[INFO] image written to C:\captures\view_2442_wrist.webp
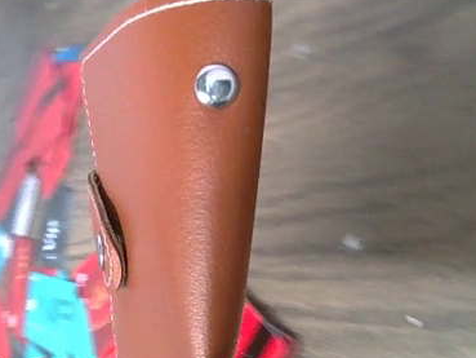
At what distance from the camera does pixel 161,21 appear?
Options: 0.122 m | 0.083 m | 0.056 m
0.083 m

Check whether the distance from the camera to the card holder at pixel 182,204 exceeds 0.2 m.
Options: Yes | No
No

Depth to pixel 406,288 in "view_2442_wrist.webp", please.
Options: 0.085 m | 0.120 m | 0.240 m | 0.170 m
0.170 m

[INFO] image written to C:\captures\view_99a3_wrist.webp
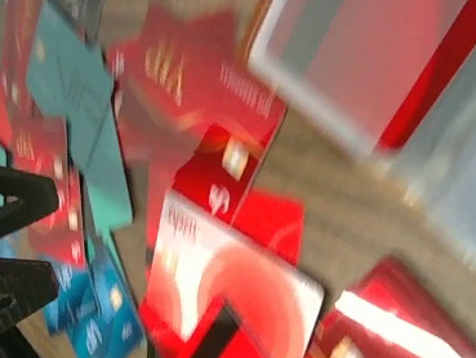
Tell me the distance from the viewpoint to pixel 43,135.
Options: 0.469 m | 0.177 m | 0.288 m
0.288 m

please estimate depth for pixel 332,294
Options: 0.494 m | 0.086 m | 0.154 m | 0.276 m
0.154 m

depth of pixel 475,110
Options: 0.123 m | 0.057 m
0.123 m

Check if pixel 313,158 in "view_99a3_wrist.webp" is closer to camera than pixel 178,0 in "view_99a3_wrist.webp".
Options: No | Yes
Yes

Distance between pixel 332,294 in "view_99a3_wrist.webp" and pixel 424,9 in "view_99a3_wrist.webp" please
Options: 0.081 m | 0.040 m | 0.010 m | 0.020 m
0.081 m

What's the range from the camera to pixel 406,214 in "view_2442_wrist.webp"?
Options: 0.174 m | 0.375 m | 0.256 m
0.174 m

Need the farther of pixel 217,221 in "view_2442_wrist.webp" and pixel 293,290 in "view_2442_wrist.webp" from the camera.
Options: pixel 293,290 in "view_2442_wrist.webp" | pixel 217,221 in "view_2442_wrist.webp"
pixel 293,290 in "view_2442_wrist.webp"

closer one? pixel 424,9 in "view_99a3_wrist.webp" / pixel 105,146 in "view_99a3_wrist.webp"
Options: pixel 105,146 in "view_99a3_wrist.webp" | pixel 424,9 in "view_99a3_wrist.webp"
pixel 424,9 in "view_99a3_wrist.webp"

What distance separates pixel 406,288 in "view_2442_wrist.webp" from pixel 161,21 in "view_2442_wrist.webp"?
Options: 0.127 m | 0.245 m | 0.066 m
0.127 m

